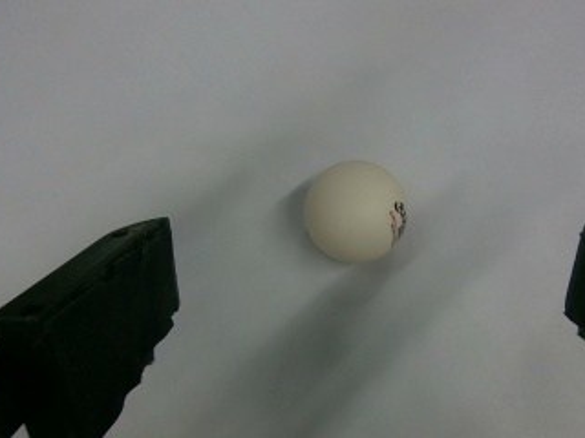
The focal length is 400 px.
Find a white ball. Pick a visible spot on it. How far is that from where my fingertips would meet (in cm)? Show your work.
Where the fingertips would meet: at (368, 245), depth ≈ 11.4 cm
White ball: at (357, 199), depth ≈ 13.9 cm
Ahead = object depth - fingertip depth = 13.9 - 11.4 = 2.5 cm
Right of the fingertips ≈ -0.2 cm
Down from the fingertips ≈ -1.4 cm
Distance = sqrt(ahead^2 + right^2 + down^2) = sqrt(2.5^2 + (-0.2)^2 + (-1.4)^2) = 2.9 cm
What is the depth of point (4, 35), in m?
0.20
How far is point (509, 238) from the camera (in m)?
0.18
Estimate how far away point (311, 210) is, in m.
0.15
